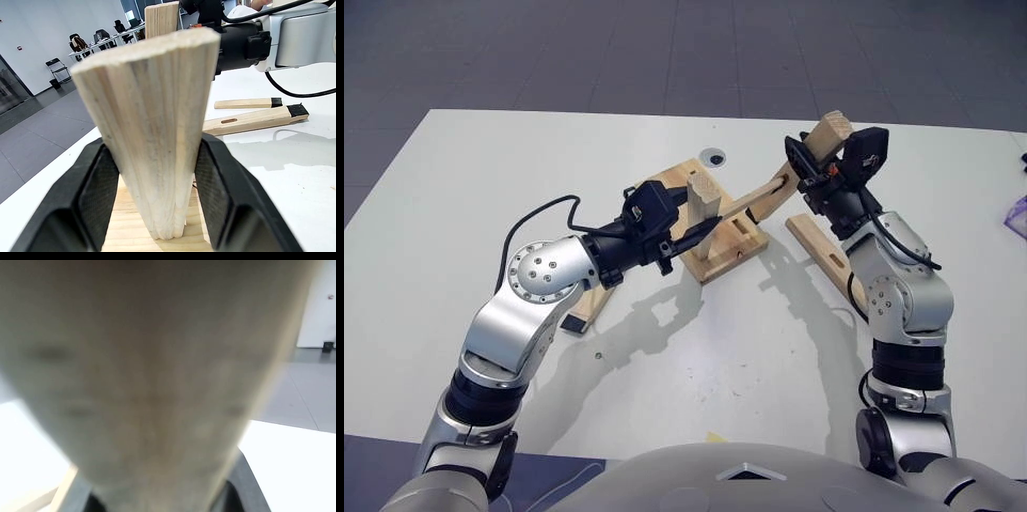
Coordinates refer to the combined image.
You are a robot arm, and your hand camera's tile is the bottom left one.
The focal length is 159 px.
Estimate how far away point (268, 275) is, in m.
0.037
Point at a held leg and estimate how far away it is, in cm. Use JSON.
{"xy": [151, 380], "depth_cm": 4.4}
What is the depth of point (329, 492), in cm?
21.6
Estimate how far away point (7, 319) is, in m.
0.037
